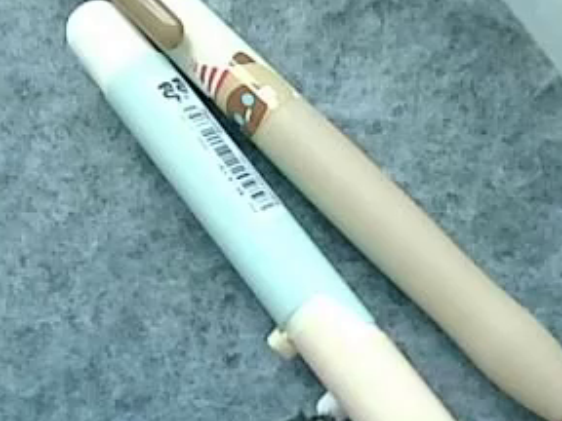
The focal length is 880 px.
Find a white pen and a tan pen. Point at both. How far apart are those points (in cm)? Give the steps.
White pen: at (223, 166), depth ≈ 13.8 cm
Tan pen: at (373, 215), depth ≈ 13.3 cm
Gap across the image ≈ 2.5 cm
Depth gap = 13.8 - 13.3 = 0.5 cm
Straight-line distance = √(gap across the image² + depth gap²) = √(2.5² + 0.5²) = 2.5 cm
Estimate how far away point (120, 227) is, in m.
0.150
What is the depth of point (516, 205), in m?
0.136
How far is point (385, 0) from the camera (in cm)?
14.4
